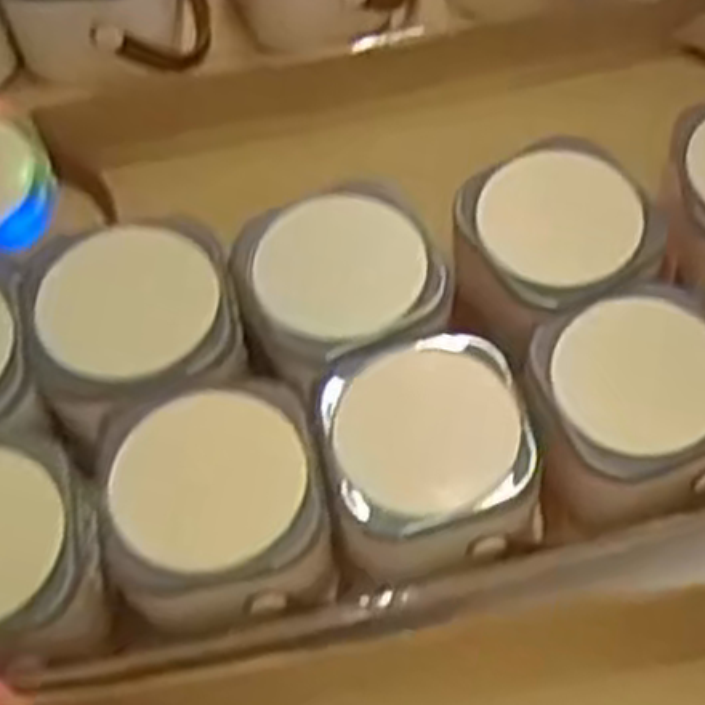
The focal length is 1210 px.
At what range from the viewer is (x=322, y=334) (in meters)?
0.542

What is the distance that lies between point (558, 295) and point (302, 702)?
205 millimetres

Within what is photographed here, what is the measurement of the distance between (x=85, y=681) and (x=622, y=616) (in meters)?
0.212

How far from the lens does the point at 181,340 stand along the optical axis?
539mm

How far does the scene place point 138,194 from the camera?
0.669 metres

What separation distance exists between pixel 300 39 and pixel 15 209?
0.200 m

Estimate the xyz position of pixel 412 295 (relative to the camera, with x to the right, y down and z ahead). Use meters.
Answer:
(0.027, -0.026, 0.543)

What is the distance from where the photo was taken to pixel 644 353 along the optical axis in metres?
0.605

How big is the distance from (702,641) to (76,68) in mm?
451

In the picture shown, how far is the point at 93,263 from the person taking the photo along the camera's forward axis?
559 millimetres

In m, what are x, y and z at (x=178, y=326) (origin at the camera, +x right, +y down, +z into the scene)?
(-0.074, -0.012, 0.543)

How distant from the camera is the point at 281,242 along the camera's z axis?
562mm

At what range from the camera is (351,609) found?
50.6cm

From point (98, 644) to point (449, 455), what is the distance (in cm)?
19.8

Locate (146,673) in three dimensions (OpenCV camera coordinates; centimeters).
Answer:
(-7.8, 12.5, 49.5)

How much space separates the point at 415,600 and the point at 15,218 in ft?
0.862

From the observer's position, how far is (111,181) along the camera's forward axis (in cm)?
66.3

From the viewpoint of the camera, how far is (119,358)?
0.540 m
